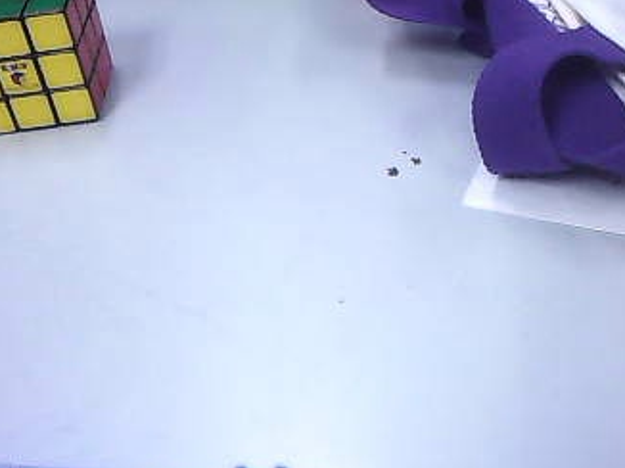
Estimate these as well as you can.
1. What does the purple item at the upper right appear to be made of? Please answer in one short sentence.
It appears to be made of fabric.
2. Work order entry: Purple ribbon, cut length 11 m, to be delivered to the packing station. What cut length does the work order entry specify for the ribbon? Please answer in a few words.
11 m
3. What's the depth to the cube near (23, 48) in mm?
383 mm
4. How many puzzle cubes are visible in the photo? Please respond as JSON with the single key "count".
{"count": 1}
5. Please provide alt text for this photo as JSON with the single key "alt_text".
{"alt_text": "A pale work surface with a colourful puzzle cube at the upper left, a looped purple item at the upper right and a few small dark specks between them."}
